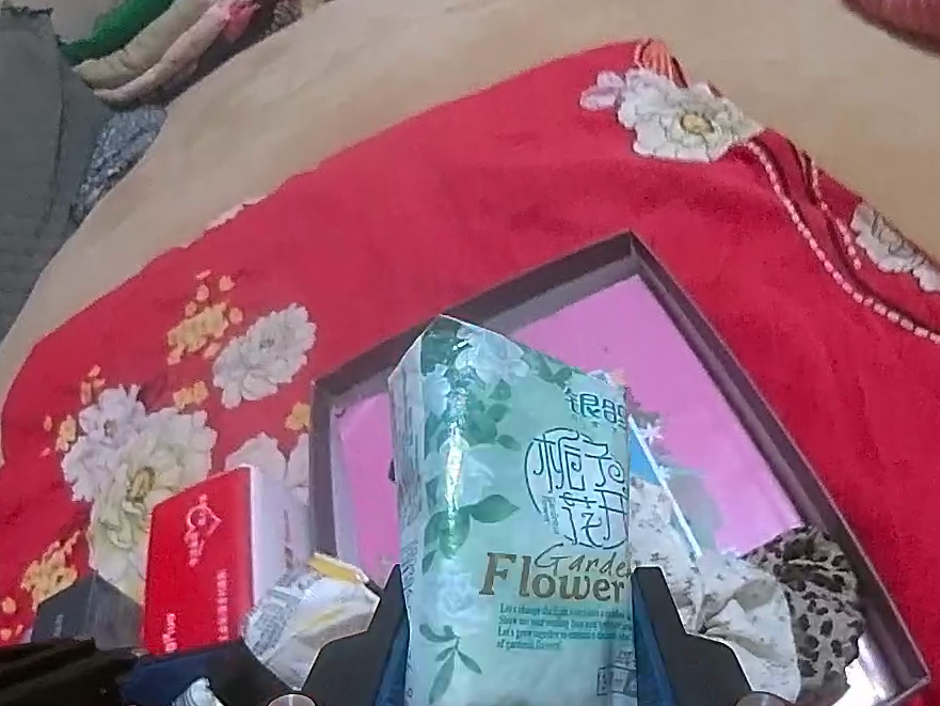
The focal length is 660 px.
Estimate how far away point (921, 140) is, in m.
0.407
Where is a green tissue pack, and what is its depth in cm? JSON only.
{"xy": [507, 441], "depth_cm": 11.4}
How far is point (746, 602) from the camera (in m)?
0.194
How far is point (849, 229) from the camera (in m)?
0.358
